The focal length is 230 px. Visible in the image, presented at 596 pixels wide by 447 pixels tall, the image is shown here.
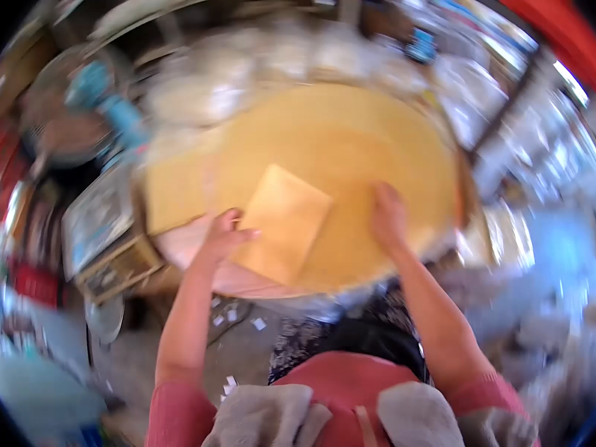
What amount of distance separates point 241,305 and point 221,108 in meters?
0.765

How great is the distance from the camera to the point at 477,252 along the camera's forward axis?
0.547 meters

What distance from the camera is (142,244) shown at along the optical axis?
0.464 m

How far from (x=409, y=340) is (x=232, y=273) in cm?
38.3

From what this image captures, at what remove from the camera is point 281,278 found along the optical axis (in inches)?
16.72

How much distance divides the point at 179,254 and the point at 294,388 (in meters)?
0.385

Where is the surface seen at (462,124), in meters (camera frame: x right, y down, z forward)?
(0.462, -0.283, 0.481)

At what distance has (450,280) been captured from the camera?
2.226 ft

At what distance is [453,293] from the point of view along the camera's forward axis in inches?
28.85

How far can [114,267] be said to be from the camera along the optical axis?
0.457 meters

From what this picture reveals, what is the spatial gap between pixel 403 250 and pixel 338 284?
147 mm

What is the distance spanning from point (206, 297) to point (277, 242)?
0.160m

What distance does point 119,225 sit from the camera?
42.5 centimetres

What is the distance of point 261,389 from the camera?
0.215m

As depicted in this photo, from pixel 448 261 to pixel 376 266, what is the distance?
1.181 ft

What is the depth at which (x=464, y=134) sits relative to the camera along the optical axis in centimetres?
47.1

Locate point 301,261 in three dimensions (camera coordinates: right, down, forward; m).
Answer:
(0.007, 0.070, 0.427)

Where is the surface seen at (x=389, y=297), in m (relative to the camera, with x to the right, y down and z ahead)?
(0.212, 0.172, 0.483)
